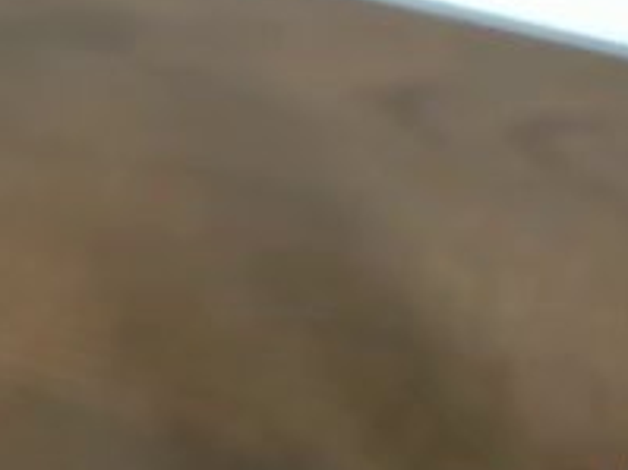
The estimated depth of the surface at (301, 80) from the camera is 65 cm.
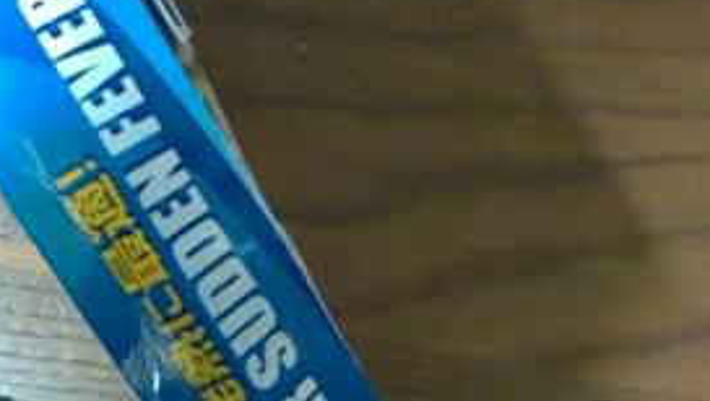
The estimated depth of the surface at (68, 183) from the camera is 8 cm.
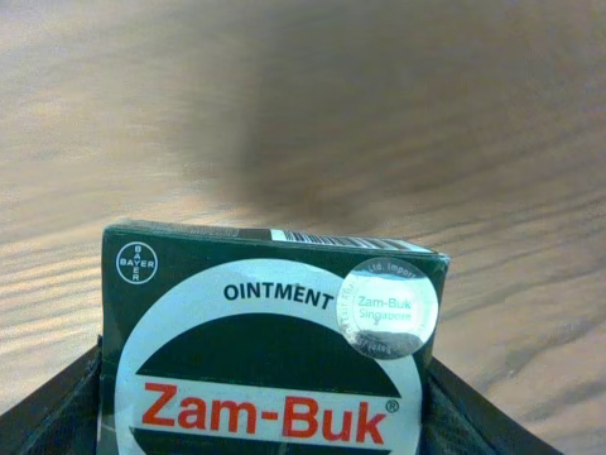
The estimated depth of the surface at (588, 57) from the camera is 17 cm.
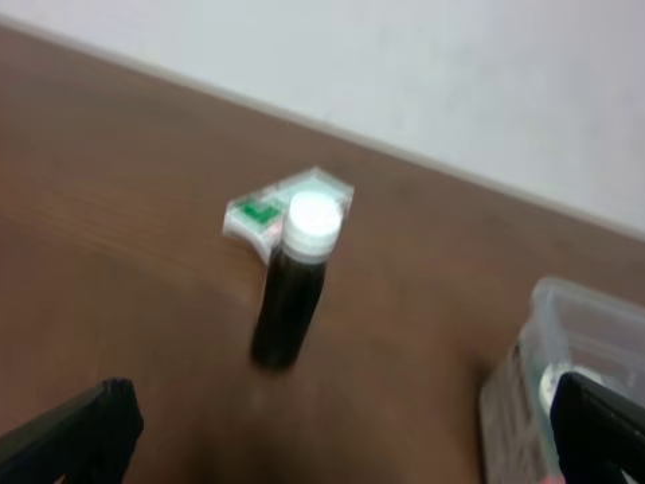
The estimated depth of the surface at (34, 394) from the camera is 23 cm.
